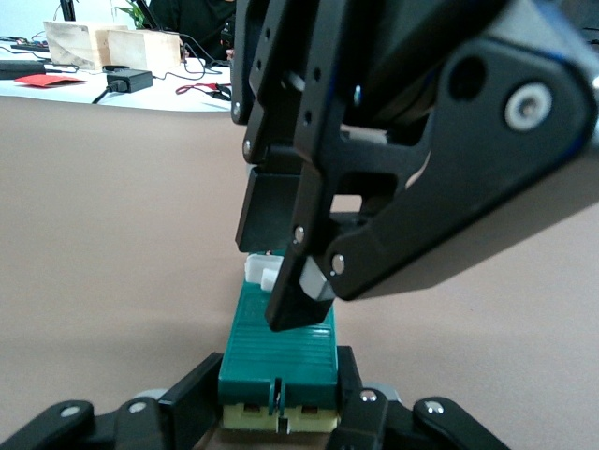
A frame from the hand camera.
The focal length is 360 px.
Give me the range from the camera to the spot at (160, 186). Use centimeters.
32.2

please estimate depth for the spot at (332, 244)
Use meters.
0.098

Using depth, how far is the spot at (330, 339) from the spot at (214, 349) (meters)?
0.061

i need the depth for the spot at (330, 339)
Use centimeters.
13.9

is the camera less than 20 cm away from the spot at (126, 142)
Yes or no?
No

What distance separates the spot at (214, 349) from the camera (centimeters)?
16.9

